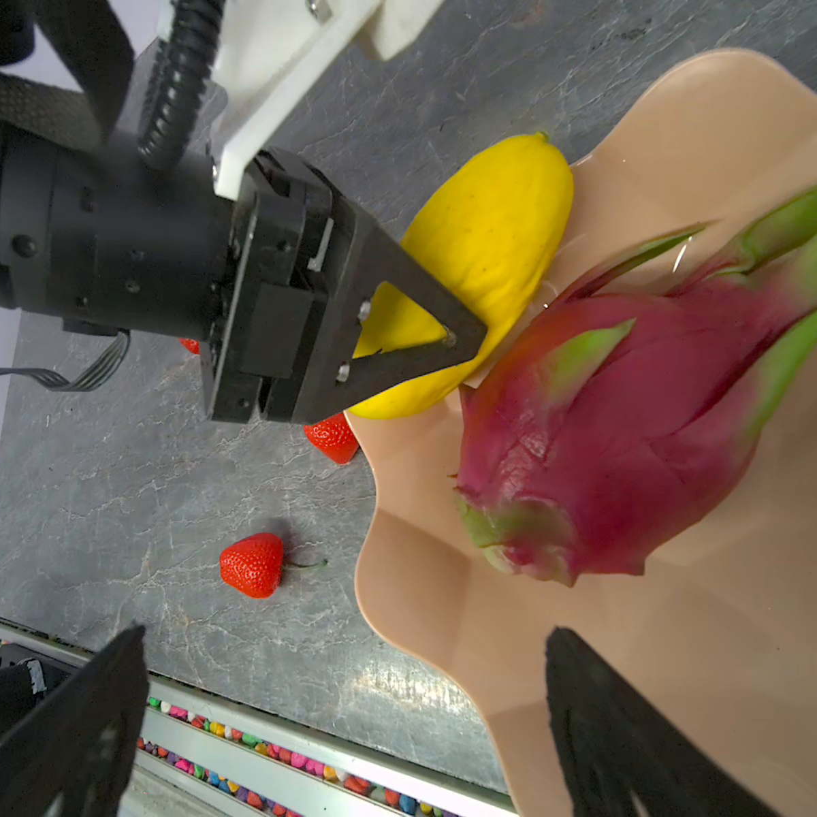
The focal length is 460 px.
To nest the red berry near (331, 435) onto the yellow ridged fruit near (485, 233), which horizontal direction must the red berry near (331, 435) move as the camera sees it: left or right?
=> right
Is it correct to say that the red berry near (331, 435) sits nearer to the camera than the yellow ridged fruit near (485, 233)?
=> no
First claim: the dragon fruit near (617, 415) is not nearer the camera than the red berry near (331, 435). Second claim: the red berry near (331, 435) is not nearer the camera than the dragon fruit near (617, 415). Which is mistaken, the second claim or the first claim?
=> the first claim
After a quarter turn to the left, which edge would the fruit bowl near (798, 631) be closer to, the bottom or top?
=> top
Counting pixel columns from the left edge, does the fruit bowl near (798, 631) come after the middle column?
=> yes
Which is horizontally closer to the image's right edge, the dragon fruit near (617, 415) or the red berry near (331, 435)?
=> the dragon fruit
